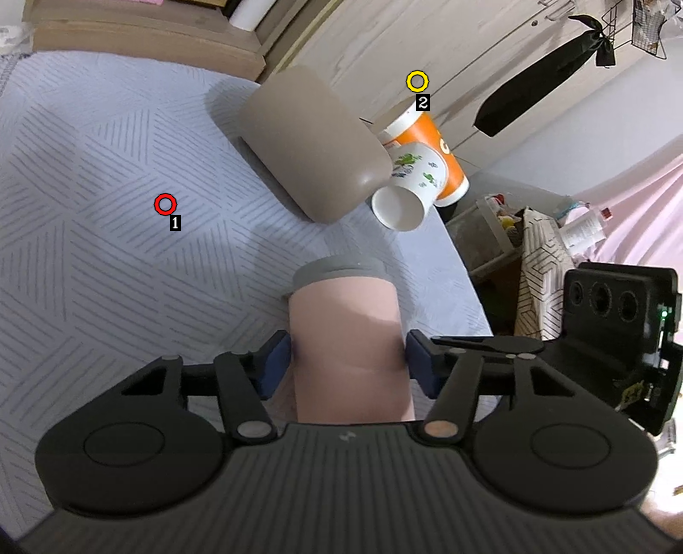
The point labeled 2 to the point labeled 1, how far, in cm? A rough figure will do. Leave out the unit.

67

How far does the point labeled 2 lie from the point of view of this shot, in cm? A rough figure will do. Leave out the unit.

64

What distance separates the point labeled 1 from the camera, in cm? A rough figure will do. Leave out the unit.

16

